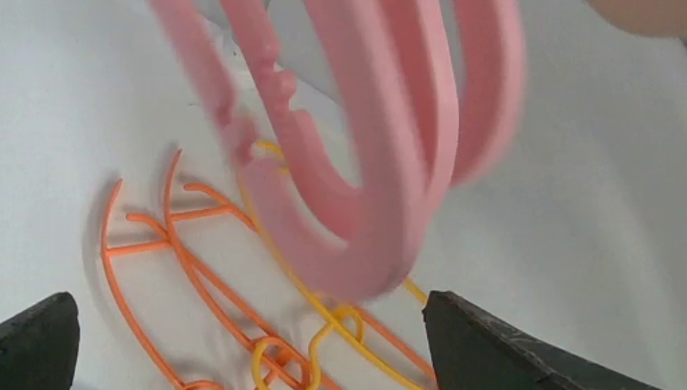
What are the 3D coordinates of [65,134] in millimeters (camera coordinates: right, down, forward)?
(-254, -56, 518)

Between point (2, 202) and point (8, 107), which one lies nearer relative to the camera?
point (2, 202)

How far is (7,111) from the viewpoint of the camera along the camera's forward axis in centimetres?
50.8

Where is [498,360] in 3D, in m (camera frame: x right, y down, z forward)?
(0.027, 0.030, 0.109)

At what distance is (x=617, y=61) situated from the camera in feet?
2.609

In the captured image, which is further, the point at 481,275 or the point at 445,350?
the point at 481,275

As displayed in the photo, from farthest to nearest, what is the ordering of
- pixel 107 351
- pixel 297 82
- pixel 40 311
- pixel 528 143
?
1. pixel 528 143
2. pixel 297 82
3. pixel 107 351
4. pixel 40 311

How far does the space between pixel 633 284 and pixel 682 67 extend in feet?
1.077

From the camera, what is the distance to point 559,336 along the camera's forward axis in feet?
1.999

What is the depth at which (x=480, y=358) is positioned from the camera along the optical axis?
0.389ft

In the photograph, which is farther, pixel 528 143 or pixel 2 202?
pixel 528 143

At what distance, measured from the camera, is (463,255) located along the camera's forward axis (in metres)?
0.609

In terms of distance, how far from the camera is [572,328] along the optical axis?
0.619 m

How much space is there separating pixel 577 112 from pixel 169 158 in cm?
47.6

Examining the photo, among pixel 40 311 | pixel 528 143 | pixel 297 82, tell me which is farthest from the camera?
pixel 528 143

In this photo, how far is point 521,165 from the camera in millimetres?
680

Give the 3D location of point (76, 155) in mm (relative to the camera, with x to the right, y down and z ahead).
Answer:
(-242, -36, 514)

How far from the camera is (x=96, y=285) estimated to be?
0.475 m

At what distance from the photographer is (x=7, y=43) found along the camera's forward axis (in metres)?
0.533

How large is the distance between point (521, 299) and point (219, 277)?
0.302 metres

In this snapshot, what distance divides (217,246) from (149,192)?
7.9cm

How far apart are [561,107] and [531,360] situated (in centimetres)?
68.1

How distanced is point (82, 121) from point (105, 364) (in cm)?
22.6
